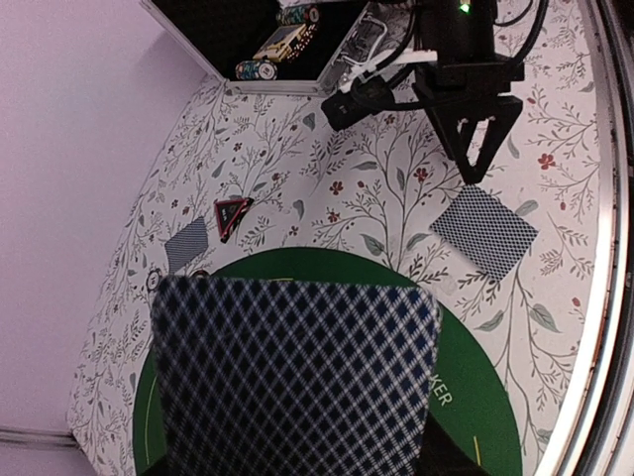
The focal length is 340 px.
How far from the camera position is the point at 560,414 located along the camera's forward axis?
19.2cm

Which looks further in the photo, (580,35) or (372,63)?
(580,35)

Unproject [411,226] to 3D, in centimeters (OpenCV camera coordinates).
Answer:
(9.4, -0.7, 31.7)

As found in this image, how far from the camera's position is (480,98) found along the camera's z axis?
0.196 metres

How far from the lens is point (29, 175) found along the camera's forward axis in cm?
41.5

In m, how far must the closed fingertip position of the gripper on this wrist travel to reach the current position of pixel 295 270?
0.267

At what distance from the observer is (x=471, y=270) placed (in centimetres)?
27.4

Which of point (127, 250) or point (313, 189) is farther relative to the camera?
point (127, 250)

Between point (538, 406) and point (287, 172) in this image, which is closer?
point (538, 406)

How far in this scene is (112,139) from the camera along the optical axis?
531mm

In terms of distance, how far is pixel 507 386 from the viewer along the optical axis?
0.730ft

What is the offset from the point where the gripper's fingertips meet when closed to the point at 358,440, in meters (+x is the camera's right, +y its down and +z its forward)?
(0.008, -0.011, -0.036)

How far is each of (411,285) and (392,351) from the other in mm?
248

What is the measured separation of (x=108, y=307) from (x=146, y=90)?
1.363ft

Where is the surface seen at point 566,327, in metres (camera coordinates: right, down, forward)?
(0.205, 0.076, 0.215)

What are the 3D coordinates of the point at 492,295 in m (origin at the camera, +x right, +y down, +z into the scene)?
(0.151, 0.052, 0.257)

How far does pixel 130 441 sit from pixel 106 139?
0.512 m

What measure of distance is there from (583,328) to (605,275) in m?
0.054

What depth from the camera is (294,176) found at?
413 mm

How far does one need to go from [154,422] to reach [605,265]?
549 millimetres

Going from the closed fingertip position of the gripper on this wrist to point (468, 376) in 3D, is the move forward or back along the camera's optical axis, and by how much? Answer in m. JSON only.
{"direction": "forward", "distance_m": 0.147}

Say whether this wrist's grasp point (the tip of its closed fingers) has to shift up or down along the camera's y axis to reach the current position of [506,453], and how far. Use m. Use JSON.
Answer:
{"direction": "down", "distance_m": 0.122}

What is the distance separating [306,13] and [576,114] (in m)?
0.449

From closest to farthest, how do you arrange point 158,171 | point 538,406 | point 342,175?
point 538,406, point 342,175, point 158,171

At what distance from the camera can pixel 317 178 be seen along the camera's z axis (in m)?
0.394

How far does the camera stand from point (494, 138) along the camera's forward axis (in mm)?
220

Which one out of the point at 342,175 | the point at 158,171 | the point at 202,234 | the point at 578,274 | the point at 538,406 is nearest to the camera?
the point at 538,406
